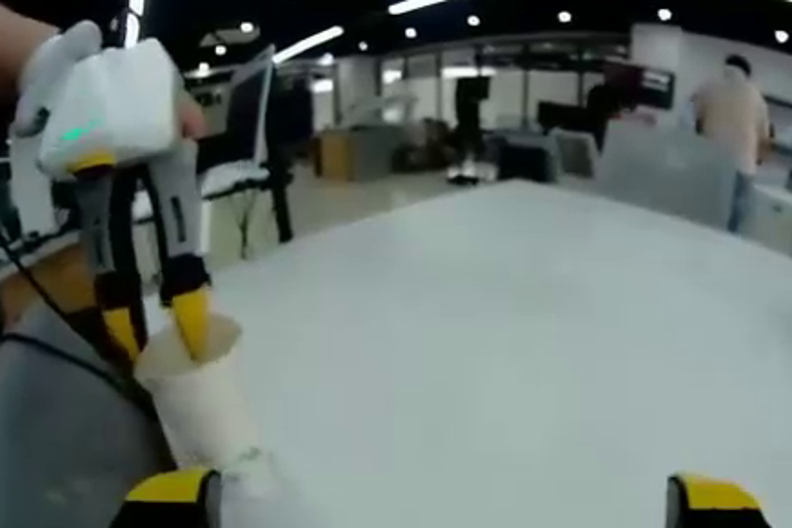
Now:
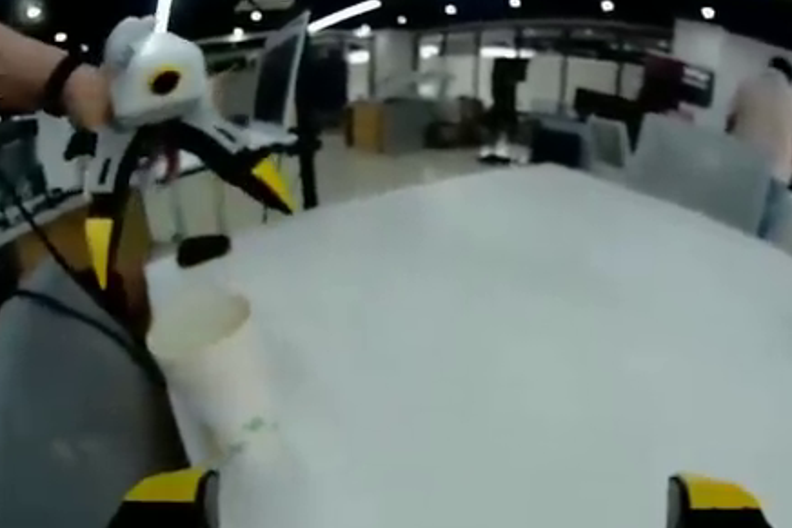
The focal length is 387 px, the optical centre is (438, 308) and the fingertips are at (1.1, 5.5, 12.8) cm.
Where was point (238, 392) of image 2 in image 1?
[233, 421]
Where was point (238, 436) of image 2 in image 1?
[235, 466]
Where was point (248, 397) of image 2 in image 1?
[241, 426]
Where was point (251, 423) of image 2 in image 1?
[247, 453]
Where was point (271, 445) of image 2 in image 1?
[267, 474]
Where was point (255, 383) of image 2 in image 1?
[248, 412]
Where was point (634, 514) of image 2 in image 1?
[628, 514]
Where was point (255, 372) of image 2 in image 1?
[247, 401]
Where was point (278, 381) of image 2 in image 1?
[269, 411]
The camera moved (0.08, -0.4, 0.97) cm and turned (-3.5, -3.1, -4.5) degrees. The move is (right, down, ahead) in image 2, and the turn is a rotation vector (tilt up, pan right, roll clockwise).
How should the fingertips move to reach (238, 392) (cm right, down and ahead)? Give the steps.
In image 1: (233, 421)
Lens distortion: too large to triangulate
Estimated depth ≈ 20.7 cm
Right of the camera ≈ -12.1 cm
Down from the camera ≈ 5.1 cm
Offset = (right, down, depth) − fingertips = (-12.1, 5.1, 20.7) − (1.1, 5.5, 12.8) = (-13.2, -0.4, 7.9) cm
Between the fingers? no
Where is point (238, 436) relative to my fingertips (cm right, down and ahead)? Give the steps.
In image 1: (235, 466)
Lens distortion: too large to triangulate
Estimated depth ≈ 22.6 cm
Right of the camera ≈ -13.5 cm
Down from the camera ≈ 8.6 cm
Offset = (right, down, depth) − fingertips = (-13.5, 8.6, 22.6) − (1.1, 5.5, 12.8) = (-14.6, 3.1, 9.8) cm
Between the fingers? no
